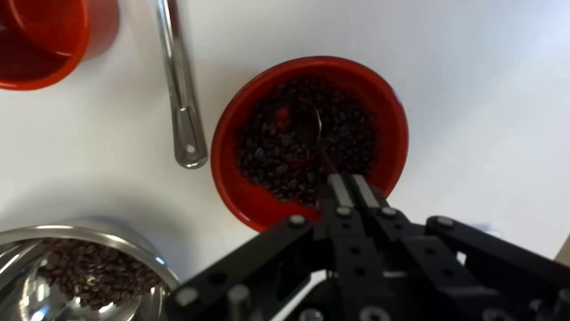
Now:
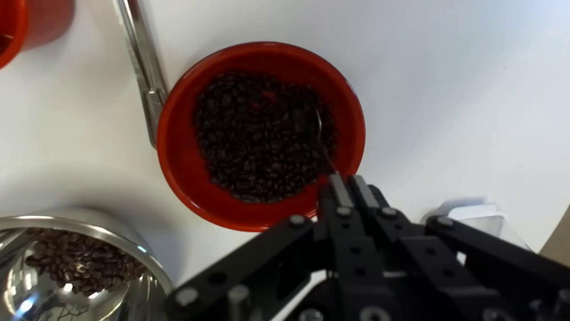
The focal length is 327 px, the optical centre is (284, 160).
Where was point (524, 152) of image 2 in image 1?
[527, 182]
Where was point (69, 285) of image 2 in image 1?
[78, 298]
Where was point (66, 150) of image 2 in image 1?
[92, 161]
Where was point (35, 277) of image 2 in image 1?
[47, 288]
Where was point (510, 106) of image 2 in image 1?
[515, 138]
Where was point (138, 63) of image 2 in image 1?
[173, 81]
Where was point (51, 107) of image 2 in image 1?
[84, 119]
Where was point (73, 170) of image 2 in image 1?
[96, 182]
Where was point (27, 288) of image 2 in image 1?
[39, 299]
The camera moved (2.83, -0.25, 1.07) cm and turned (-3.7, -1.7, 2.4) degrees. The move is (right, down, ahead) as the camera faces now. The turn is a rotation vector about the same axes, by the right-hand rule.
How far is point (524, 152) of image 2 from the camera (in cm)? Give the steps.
Match in image 1: (527, 182)
Lens distortion: small
Corrected for the turn = (527, 182) rotated by (3.7, 1.7, -2.4) degrees = (542, 151)
Parallax in x = 542 - 524 = 18 px
Pixels from centre = 542 - 284 = 258 px
Depth = (focal length * move right - pixels from centre * move ahead) / parallax = (327 * 2.83 - 258 * 1.07) / 18 = (925.41 - 276.06) / 18 = 649.35 / 18 = 36.1 cm
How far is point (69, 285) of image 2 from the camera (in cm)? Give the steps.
Match in image 1: (78, 298)
Lens distortion: small
Corrected for the turn = (78, 298) rotated by (3.7, 1.7, -2.4) degrees = (101, 279)
Parallax in x = 101 - 69 = 32 px
Pixels from centre = 101 - 284 = -183 px
Depth = (focal length * move right - pixels from centre * move ahead) / parallax = (327 * 2.83 - (-183) * 1.07) / 32 = (925.41 - (-195.81)) / 32 = 1121.22 / 32 = 35.0 cm
